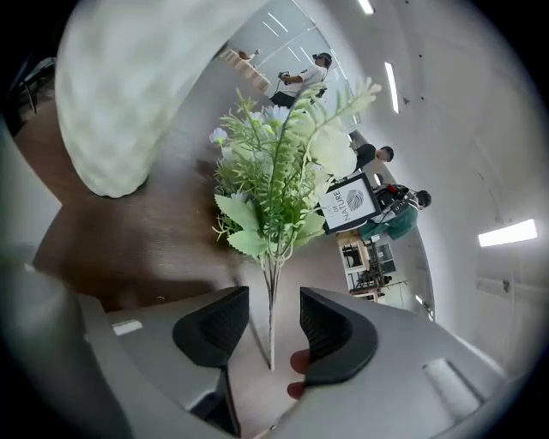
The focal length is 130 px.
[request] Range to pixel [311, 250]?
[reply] 30.1 cm
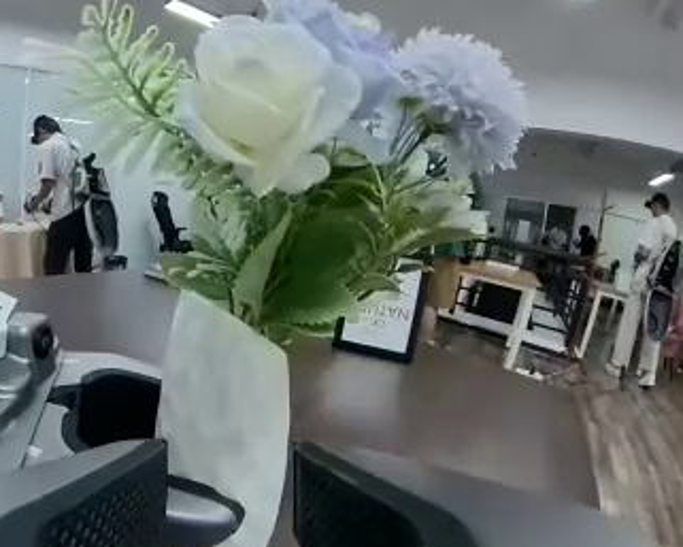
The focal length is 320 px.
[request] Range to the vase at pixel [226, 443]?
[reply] 11.6 cm
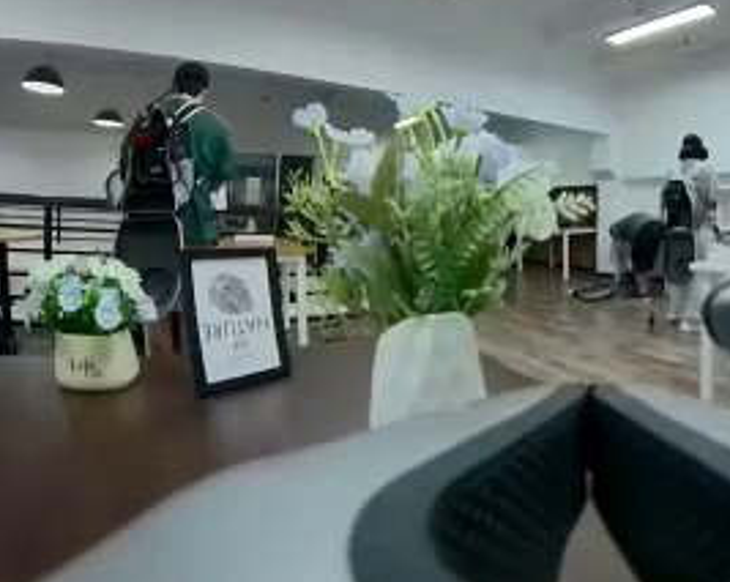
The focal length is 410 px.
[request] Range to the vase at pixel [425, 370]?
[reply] 22.1 cm
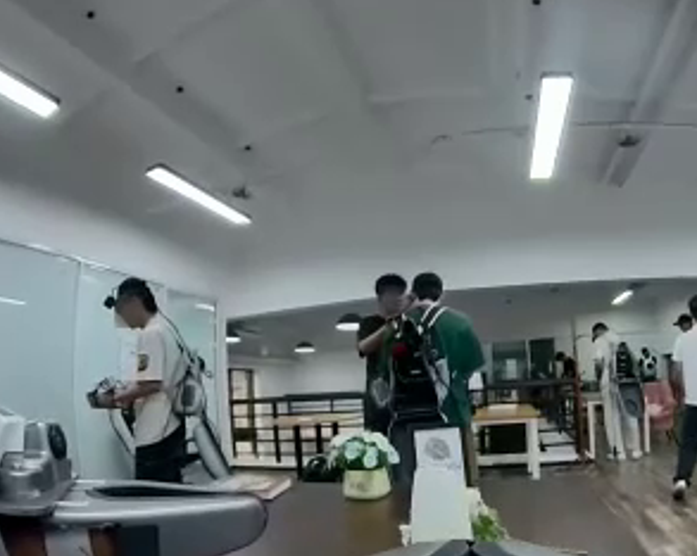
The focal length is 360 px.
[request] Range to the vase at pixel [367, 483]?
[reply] 85.6 cm
